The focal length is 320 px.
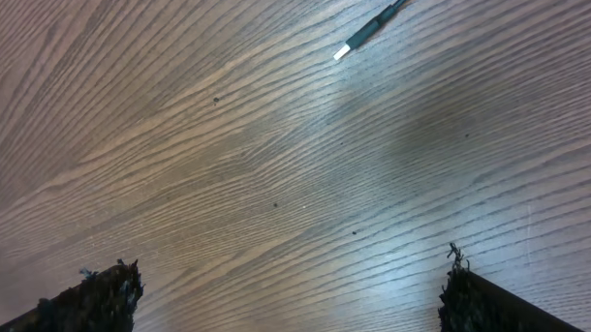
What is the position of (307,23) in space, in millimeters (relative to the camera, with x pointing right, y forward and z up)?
(9, 235, 106)

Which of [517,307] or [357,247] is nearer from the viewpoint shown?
[517,307]

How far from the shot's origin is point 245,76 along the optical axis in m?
0.262

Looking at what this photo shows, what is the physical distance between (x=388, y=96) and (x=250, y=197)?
15.4 centimetres

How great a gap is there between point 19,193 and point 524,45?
0.554 m

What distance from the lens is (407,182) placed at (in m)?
0.251

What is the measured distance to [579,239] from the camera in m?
0.228

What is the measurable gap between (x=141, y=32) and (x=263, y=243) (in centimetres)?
22.5

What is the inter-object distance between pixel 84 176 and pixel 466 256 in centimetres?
40.0

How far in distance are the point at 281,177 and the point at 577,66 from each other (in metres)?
0.221

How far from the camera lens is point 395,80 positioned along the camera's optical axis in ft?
0.753

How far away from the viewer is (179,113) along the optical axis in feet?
0.960

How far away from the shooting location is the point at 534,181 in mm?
224

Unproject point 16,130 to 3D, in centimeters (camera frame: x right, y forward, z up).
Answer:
(-32.7, 36.5, 4.2)

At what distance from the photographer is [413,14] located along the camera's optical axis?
213 millimetres

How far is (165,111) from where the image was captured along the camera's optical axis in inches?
11.68

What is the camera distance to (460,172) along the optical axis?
0.779ft

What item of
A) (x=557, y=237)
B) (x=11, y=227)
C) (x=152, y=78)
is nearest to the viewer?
(x=557, y=237)

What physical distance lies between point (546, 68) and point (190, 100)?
0.270m

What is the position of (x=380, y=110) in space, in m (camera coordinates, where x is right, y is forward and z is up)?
(0.065, 0.239, 0.042)

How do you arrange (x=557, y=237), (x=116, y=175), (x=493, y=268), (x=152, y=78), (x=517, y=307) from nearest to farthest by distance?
(x=517, y=307) < (x=557, y=237) < (x=493, y=268) < (x=152, y=78) < (x=116, y=175)

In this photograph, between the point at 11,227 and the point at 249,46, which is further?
the point at 11,227

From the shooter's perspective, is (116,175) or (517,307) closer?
(517,307)
